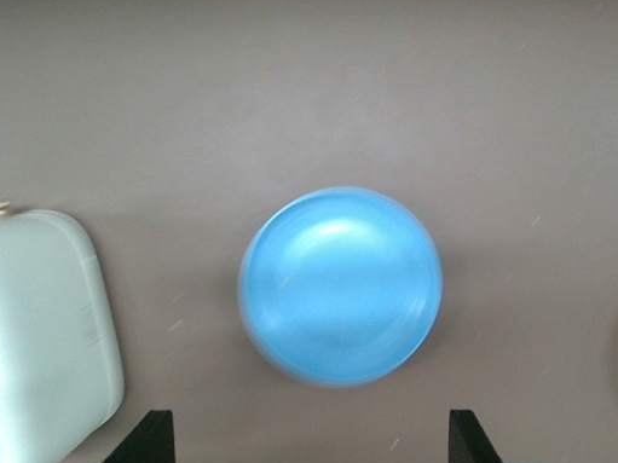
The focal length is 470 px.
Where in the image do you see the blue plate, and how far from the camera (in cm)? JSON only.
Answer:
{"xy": [341, 285], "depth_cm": 48.3}

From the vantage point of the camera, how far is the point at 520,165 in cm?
47.0

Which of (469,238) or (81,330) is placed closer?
(81,330)

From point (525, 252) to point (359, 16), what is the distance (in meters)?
0.295

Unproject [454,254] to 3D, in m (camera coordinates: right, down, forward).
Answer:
(0.152, 0.024, 0.482)

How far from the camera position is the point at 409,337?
0.474m

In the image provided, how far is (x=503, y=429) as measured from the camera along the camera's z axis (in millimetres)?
494

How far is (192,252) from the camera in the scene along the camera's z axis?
497 mm

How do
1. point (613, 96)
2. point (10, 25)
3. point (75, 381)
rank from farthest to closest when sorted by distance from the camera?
1. point (10, 25)
2. point (613, 96)
3. point (75, 381)

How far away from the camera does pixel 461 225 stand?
0.479 m

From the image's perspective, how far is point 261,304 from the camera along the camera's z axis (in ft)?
1.583

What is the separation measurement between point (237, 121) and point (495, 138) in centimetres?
26.3

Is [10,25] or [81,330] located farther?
[10,25]

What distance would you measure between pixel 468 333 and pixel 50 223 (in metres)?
0.433

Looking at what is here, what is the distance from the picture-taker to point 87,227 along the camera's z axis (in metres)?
0.501

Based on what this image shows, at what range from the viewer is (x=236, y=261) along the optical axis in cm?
49.5

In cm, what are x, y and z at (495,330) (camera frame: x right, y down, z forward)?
(20.0, 10.6, 48.6)

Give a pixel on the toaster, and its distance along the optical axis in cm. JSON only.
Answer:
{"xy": [27, 352], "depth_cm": 37.3}

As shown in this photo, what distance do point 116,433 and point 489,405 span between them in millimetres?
409
